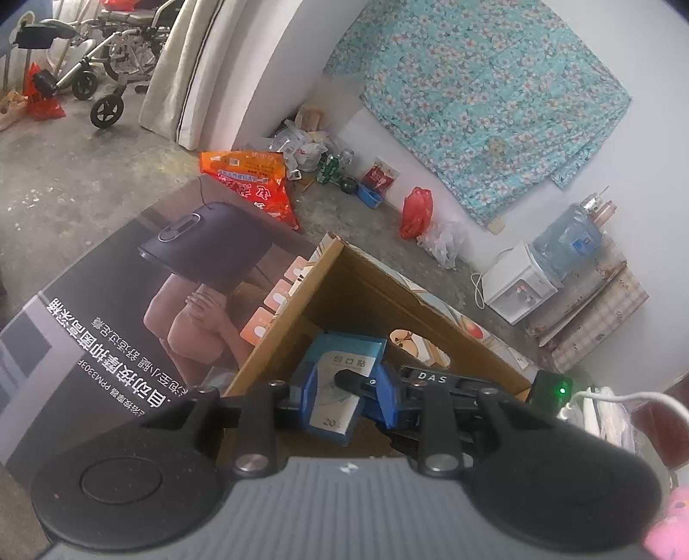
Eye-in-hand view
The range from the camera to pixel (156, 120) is 3.6 ft.
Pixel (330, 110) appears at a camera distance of 5.0 ft.
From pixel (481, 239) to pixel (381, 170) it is 2.2 ft.
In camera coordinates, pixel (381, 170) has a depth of 5.5 ft.
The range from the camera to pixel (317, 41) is 3.7 ft.
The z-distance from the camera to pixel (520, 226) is 5.2 ft.
